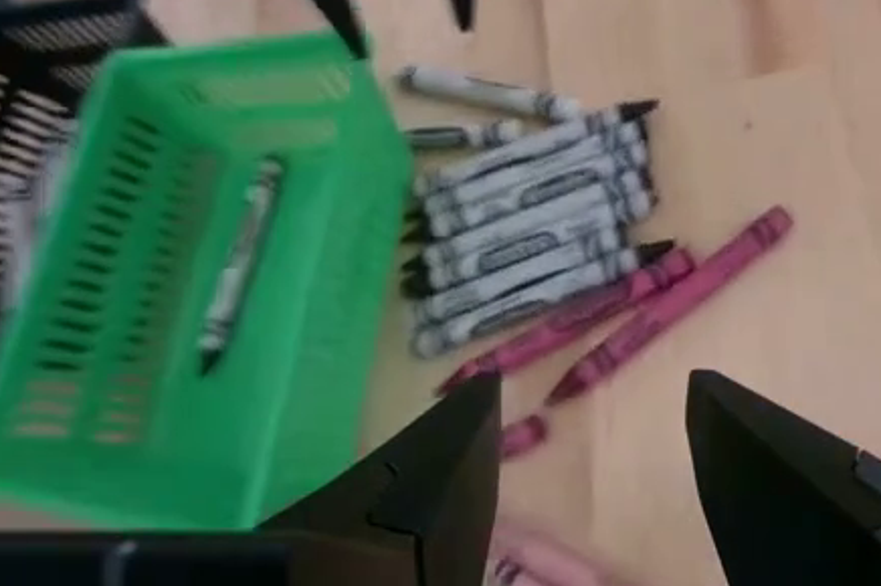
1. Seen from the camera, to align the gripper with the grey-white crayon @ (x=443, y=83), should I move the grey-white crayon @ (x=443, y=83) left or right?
right
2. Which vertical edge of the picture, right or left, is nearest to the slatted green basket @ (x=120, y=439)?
left
